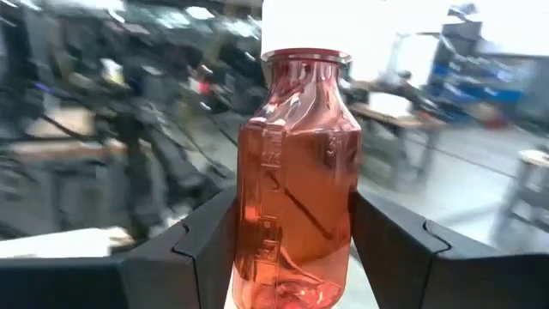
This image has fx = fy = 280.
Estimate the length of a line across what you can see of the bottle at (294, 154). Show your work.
Real size ≈ 4.0 cm
Endpoints: (239, 152), (358, 157)
Size in pixels = √((358 − 239)² + (157 − 152)²) = 119 px
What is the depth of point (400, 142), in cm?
339.5
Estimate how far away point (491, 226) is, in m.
2.825
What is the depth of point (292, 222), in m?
0.089
